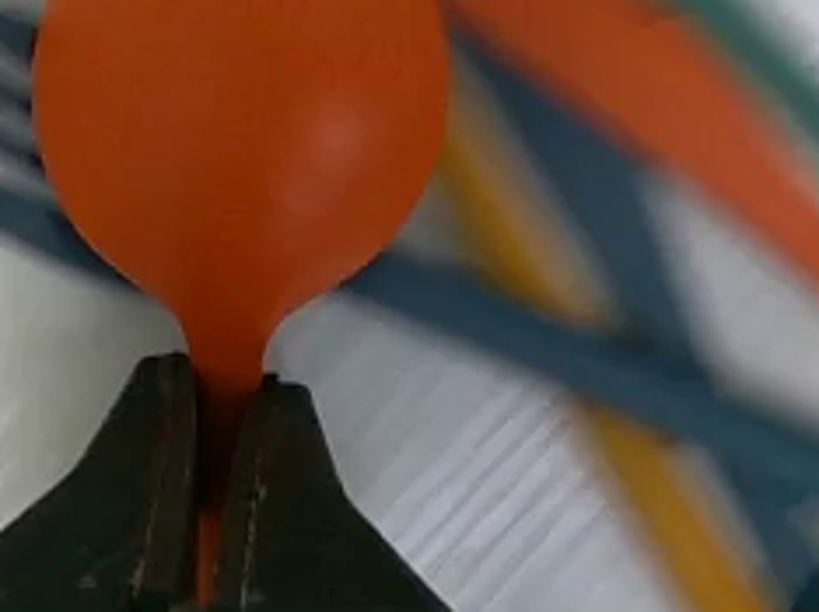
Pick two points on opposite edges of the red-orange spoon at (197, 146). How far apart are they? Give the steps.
True size ≈ 3.7 cm
Endpoints: (39, 41), (368, 261)
Size in pixels = √((368 − 39)² + (261 − 41)²) = 396 px
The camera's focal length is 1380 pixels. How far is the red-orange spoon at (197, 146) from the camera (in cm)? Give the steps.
Depth = focal length × true size ÷ size in pixels = 1380 × 3.7 ÷ 396 = 12.9 cm
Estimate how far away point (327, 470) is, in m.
0.112
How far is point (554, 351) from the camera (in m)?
0.152
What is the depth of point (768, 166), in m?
0.148
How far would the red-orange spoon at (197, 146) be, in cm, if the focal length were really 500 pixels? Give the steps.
Depth = focal length × true size ÷ size in pixels = 500 × 3.7 ÷ 396 = 4.7 cm
